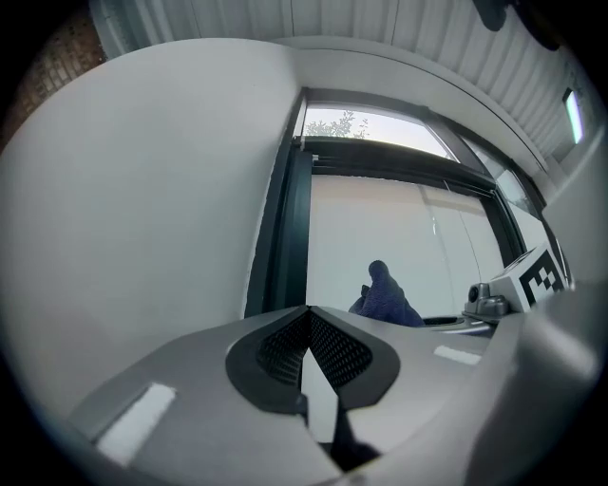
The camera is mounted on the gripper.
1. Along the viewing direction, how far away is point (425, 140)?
It's 28 in away.
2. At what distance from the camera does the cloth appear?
It's about 4 in away.
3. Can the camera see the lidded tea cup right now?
No.
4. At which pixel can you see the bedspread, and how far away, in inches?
I don't see the bedspread anywhere in the frame.
